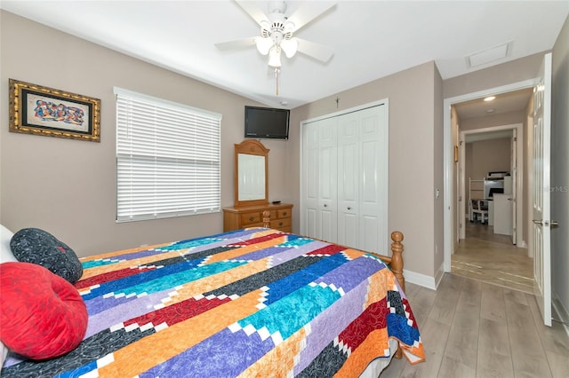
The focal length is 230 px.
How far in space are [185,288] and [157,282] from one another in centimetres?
18

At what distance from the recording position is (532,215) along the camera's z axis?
7.98 feet

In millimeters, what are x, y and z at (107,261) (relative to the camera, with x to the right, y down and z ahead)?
(-1145, 468, 1492)

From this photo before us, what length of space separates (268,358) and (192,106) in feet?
10.2

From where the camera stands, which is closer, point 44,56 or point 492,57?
point 44,56

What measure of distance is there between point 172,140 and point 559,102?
4049 mm

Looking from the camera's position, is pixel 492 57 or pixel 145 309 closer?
pixel 145 309

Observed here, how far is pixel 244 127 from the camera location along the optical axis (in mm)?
3730

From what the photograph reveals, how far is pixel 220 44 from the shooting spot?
6.09 feet

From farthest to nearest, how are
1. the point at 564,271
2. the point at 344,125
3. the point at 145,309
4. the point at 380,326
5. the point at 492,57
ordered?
the point at 344,125 → the point at 492,57 → the point at 564,271 → the point at 380,326 → the point at 145,309

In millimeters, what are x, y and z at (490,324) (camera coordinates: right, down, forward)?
(1786, 1177, 2006)

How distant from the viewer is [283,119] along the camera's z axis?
4094 mm

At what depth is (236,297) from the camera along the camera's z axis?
3.36 ft

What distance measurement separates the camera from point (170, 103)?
2867 mm

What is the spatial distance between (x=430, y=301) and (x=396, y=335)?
1.41 metres

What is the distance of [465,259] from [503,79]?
2.59 metres

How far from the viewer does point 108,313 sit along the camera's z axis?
91cm

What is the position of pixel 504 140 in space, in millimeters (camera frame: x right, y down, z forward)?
(6598, -1453, 6930)

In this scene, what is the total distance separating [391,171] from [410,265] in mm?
1199

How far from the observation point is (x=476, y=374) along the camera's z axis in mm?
1502

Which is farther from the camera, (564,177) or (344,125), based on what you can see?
(344,125)

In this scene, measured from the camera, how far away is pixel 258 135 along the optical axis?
3834 millimetres

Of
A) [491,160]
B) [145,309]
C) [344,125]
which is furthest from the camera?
[491,160]
